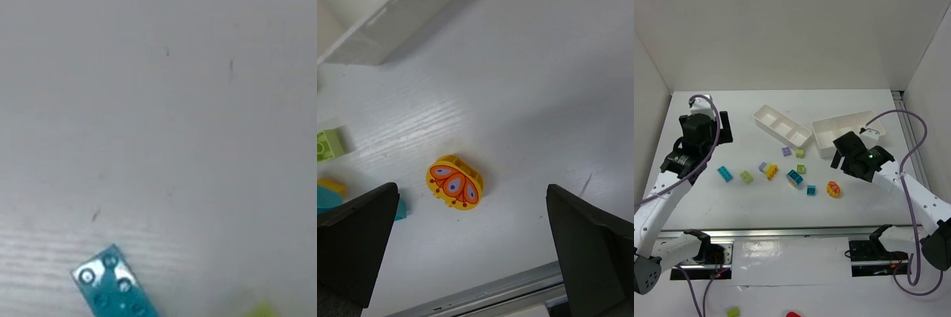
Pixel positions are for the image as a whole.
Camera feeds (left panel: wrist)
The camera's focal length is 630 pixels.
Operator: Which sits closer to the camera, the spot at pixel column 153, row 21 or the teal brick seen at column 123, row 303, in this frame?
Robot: The teal brick seen at column 123, row 303.
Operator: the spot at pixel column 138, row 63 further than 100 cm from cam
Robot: No.
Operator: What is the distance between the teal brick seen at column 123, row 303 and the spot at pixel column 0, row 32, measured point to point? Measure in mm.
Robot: 202 mm.
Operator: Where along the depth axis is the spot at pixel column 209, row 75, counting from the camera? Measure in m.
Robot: 0.425 m.
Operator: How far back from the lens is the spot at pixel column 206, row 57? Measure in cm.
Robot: 42.8 cm.
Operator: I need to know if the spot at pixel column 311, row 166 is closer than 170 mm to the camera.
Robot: No.
